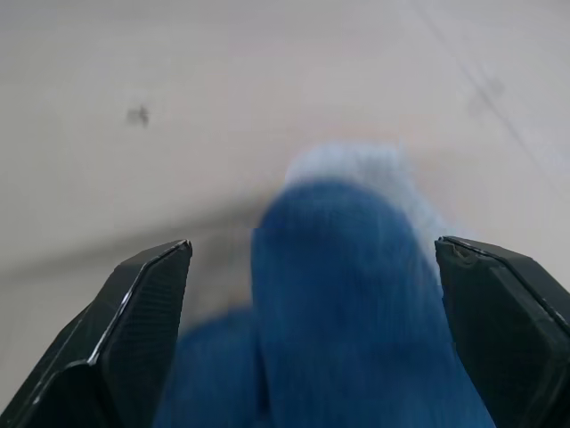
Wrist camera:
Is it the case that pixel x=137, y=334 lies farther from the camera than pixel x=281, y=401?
no

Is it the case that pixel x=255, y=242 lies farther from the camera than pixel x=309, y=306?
yes

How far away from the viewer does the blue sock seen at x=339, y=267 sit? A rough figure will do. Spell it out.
four inches

